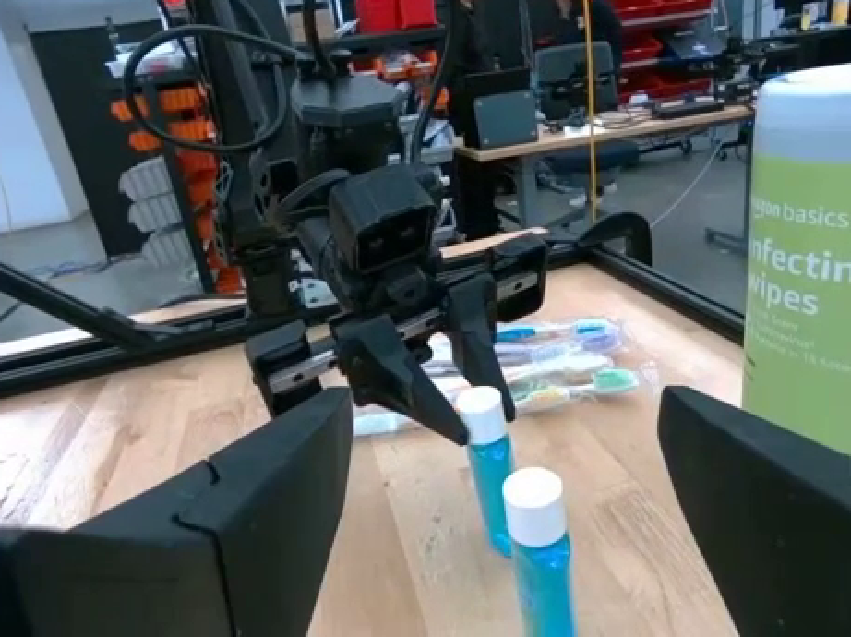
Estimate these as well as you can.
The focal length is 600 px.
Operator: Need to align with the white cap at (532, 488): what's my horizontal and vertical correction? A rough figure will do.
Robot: 0.02 meters right; 0.09 meters down
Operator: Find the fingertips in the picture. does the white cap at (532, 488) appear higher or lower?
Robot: Lower
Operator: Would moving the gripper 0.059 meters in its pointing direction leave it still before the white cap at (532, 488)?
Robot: Yes
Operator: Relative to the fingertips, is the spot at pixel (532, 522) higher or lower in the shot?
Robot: Lower
